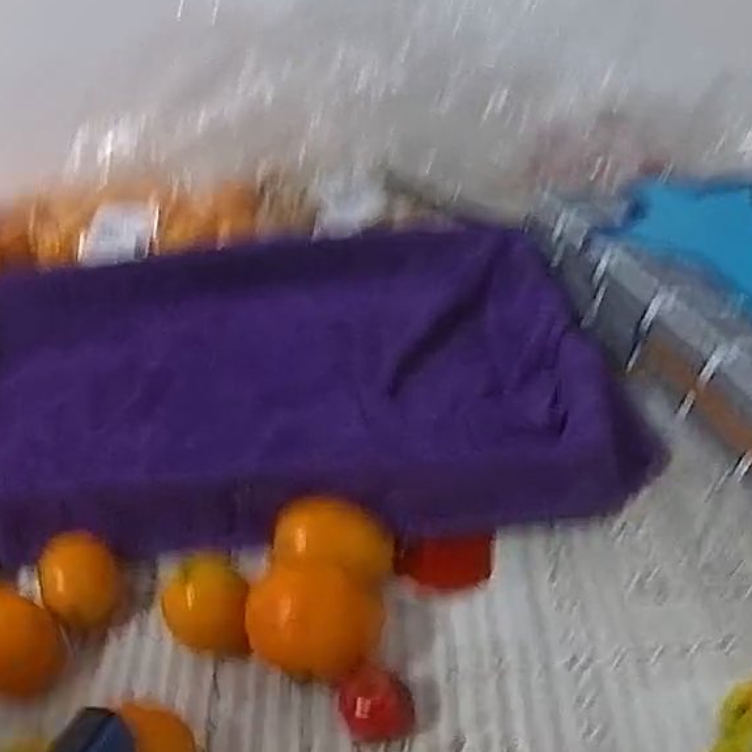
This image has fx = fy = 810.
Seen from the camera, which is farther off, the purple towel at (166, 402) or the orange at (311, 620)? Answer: The purple towel
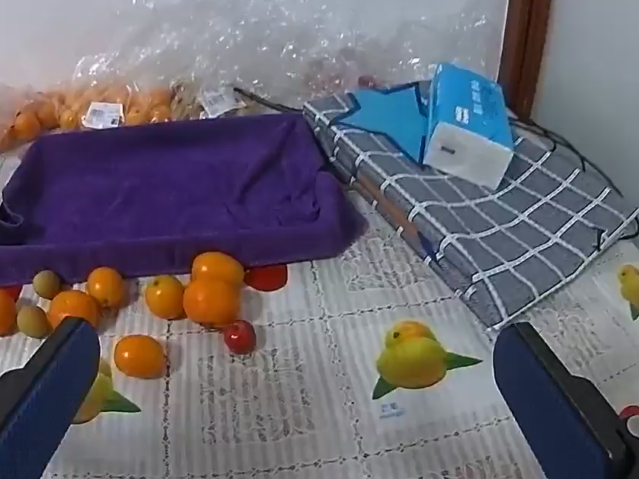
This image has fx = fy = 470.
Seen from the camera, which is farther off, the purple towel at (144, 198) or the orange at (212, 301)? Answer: The purple towel
